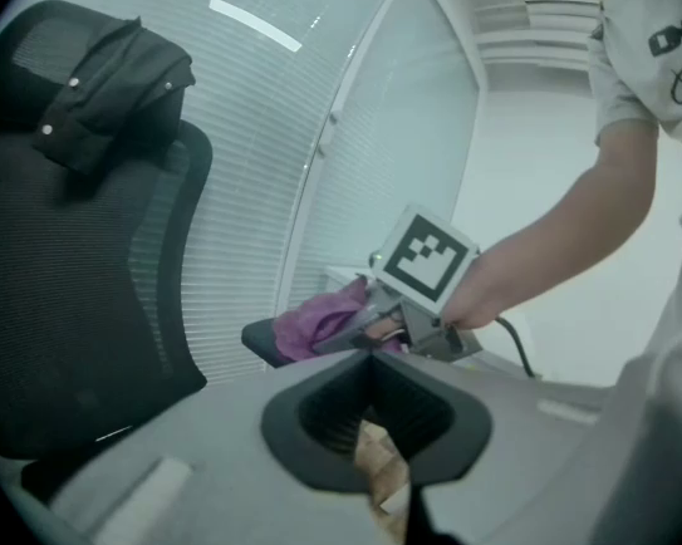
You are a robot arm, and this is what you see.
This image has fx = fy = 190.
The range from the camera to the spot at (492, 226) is 99.3 centimeters.
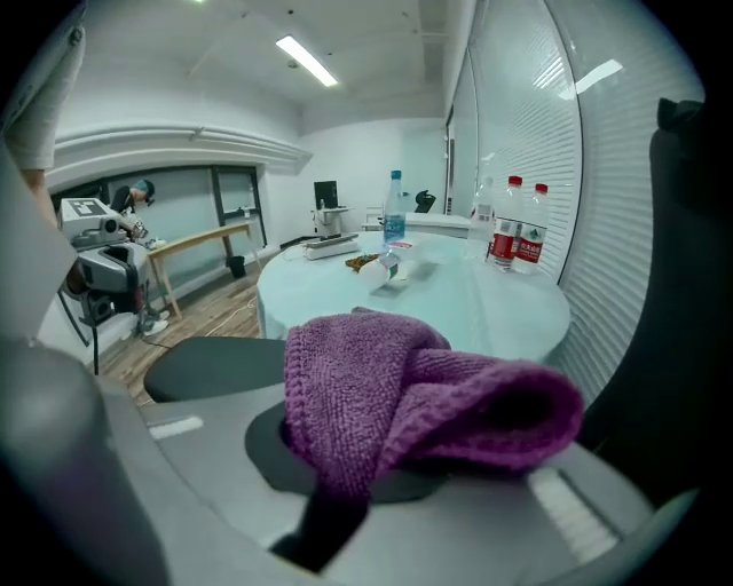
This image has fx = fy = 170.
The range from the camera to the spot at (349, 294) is 28.2 centimeters.
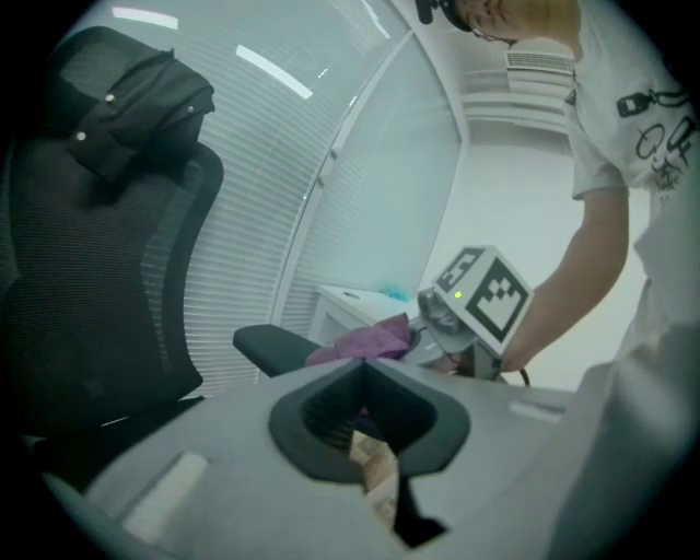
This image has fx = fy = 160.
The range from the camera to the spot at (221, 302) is 39.8 centimeters.
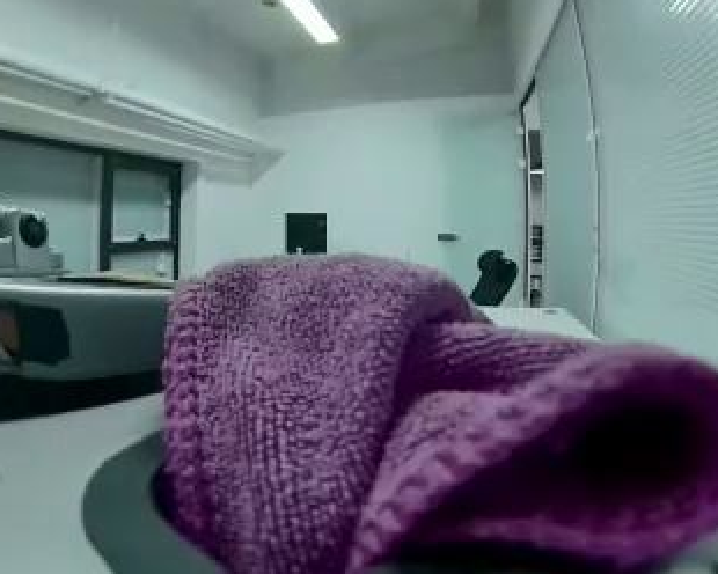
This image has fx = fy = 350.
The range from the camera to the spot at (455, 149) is 349.4 centimeters.
